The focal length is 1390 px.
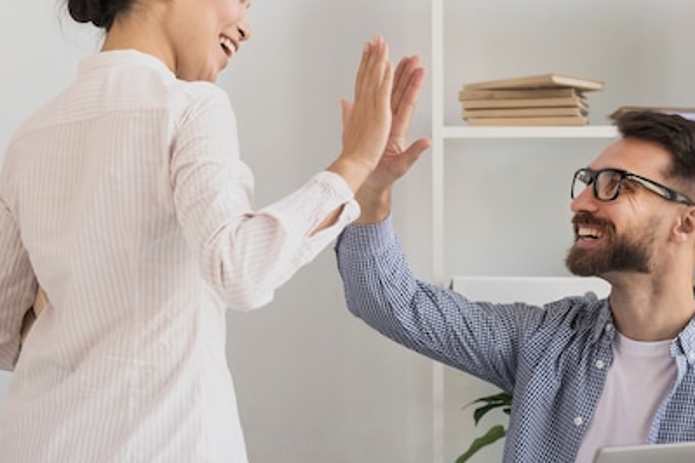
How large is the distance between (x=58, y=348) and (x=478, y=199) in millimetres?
1534

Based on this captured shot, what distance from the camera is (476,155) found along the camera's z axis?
307 cm

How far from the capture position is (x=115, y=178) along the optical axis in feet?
5.46

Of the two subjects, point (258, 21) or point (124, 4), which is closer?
point (124, 4)

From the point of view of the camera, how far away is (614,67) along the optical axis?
3046 mm

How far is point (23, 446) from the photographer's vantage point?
5.53 ft

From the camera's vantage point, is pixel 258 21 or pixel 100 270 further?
pixel 258 21

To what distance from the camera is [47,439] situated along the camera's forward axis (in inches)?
65.3

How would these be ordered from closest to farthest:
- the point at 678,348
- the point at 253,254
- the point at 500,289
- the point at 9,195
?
the point at 253,254
the point at 9,195
the point at 678,348
the point at 500,289

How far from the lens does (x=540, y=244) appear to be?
10.0ft

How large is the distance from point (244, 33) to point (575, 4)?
1228 millimetres

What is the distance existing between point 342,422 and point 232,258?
1617 mm

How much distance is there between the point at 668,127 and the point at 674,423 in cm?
52

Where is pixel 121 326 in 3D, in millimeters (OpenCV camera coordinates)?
(-271, 114, 1662)

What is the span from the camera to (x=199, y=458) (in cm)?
165

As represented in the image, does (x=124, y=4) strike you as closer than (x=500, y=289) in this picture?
Yes

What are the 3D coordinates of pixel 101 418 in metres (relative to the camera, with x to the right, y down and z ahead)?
(-0.29, 0.22, 1.64)

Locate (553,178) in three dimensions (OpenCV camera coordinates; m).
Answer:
(0.46, -0.12, 3.06)

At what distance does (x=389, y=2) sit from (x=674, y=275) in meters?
1.05

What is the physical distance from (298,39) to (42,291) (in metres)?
1.36

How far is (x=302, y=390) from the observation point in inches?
122

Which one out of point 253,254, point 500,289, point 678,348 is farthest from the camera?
point 500,289

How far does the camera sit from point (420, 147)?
219 cm
